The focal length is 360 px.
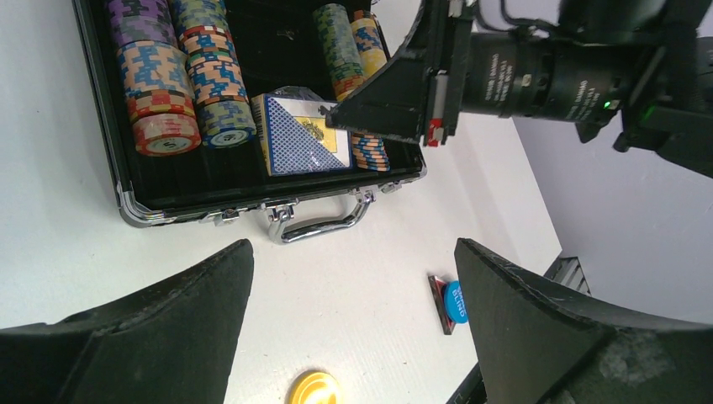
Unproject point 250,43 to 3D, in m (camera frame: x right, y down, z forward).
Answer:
(-0.099, -0.146, 0.329)

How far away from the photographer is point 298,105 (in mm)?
308

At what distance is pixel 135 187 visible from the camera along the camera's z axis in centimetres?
21.3

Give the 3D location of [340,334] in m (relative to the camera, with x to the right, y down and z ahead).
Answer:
(-0.016, 0.118, 0.324)

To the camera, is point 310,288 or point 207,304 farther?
point 310,288

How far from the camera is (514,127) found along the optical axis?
730 mm

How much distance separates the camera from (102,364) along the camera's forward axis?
0.060m

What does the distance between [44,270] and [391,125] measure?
23.9 centimetres

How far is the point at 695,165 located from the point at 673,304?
644 millimetres

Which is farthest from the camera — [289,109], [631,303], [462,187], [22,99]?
[631,303]

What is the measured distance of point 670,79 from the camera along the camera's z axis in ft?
0.678

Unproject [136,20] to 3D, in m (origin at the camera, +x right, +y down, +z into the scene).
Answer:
(-0.142, -0.117, 0.228)

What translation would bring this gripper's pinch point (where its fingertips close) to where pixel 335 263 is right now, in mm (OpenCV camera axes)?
(-20, 38, 191)

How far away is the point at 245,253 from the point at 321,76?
272mm

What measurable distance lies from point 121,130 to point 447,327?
370 mm

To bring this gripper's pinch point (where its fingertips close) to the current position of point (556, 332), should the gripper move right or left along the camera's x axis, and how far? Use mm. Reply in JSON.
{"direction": "right", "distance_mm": 43}

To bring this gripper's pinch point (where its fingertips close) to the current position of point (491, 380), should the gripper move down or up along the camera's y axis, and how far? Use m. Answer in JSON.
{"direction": "down", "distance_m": 0.037}

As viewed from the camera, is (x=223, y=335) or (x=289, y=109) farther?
(x=289, y=109)

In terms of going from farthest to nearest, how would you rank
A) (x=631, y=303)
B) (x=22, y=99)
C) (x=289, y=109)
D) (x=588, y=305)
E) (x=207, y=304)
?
(x=631, y=303) → (x=289, y=109) → (x=22, y=99) → (x=207, y=304) → (x=588, y=305)

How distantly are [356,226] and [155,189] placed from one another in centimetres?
19.1

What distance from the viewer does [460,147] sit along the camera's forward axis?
0.558m

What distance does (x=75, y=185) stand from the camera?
22.1cm

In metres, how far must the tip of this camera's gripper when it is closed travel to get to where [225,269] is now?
0.053

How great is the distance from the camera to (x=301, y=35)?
14.78 inches

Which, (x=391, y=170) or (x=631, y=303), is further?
(x=631, y=303)

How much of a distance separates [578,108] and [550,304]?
20.8 cm

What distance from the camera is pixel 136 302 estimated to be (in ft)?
0.273
